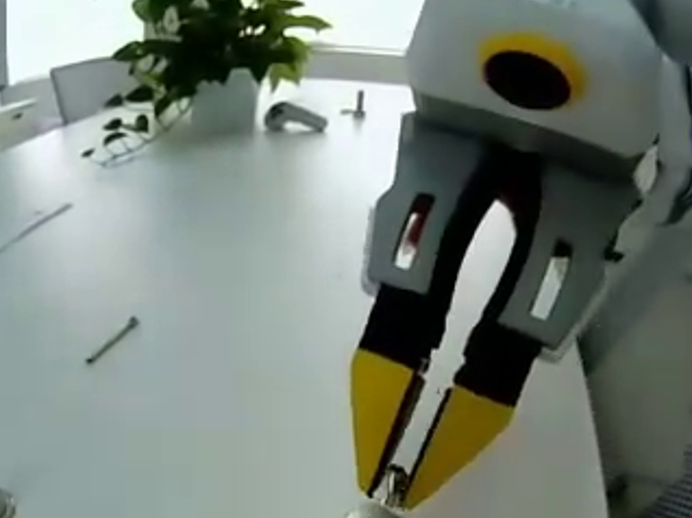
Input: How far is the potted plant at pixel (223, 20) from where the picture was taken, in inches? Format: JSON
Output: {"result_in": 31.3}
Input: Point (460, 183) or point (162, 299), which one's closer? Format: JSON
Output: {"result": "point (460, 183)"}
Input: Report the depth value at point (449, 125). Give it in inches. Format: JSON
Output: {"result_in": 5.8}
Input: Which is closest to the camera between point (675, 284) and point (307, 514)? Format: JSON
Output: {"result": "point (307, 514)"}
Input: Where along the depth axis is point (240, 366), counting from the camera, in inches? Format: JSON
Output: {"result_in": 10.6}
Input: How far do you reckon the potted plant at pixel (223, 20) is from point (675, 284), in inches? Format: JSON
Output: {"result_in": 33.7}
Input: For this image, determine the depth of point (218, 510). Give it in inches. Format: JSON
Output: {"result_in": 7.0}
